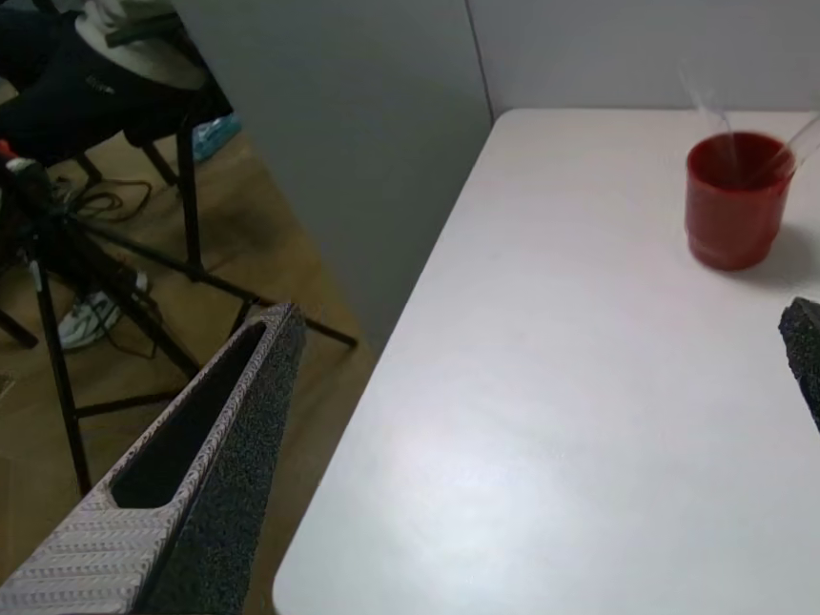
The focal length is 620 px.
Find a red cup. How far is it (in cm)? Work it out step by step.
Location: (735, 211)
Edges: (737, 269), (741, 131)
Span in the image = sqrt((741 - 737)^2 + (269 - 131)^2) = 138 px
Physical span ≈ 11.1 cm
Depth = focal length * physical span / span in the image = 620 * 11.1 / 138 = 49.9 cm
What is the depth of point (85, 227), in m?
1.187
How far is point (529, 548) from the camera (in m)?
0.421
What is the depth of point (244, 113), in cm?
89.8
